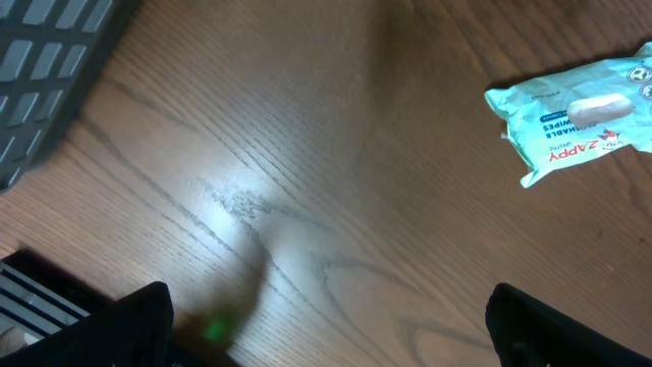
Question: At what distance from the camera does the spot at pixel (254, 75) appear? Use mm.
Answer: I'd estimate 269 mm.

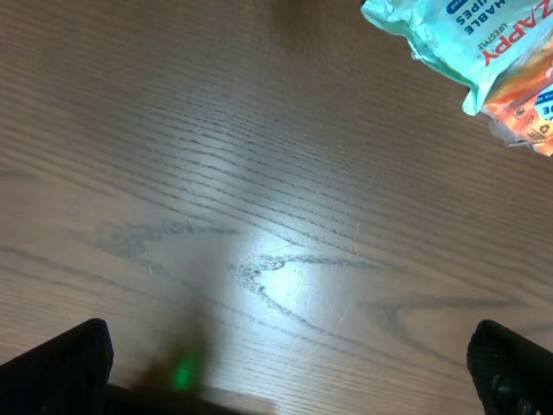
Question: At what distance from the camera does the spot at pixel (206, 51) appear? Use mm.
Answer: I'd estimate 215 mm.

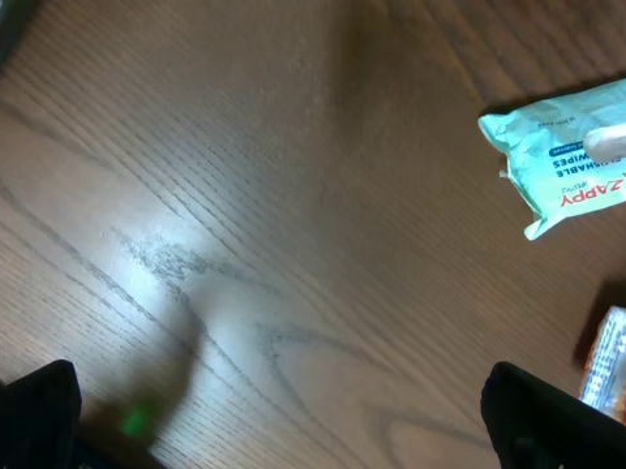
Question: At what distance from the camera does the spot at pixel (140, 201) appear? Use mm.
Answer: I'd estimate 279 mm.

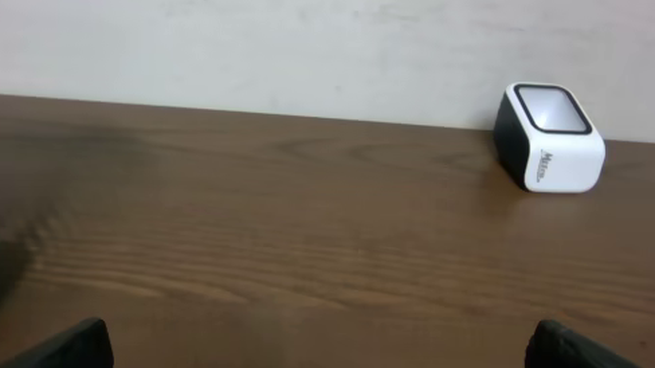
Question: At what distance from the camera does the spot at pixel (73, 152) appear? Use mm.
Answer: I'd estimate 483 mm.

